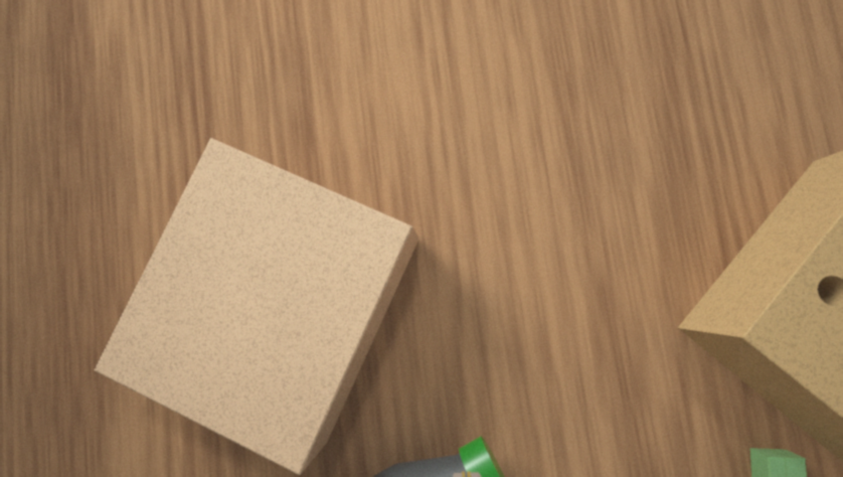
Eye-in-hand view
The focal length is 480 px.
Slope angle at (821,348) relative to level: 0 degrees
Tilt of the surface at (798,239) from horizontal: 90 degrees
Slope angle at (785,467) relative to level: 0 degrees
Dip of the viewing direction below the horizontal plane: 83 degrees
